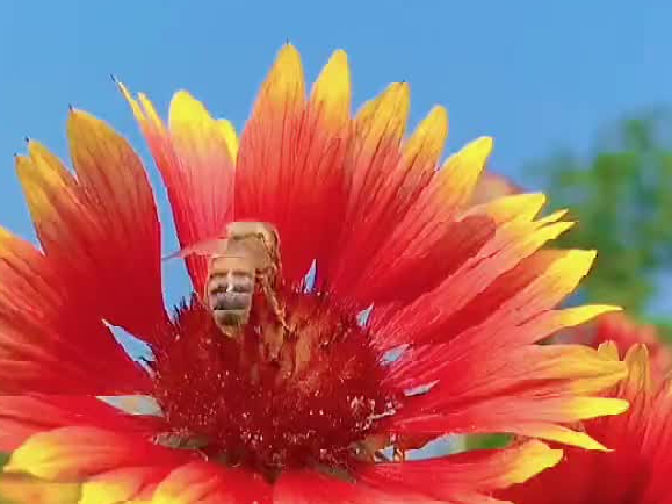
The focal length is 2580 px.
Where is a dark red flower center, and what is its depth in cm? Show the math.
Location: (275, 386)
Opposite edges: (153, 372), (398, 398)
Size in the image = sqrt((398 - 153)**2 + (398 - 372)**2) = 246 px
Actual size ~ 2.6 cm
Distance from the camera = focal length * actual size / size in the image = 2580 * 2.6 / 246 = 27.3 cm
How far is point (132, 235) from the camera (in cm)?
27.2
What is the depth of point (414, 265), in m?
0.275
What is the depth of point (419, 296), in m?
0.276
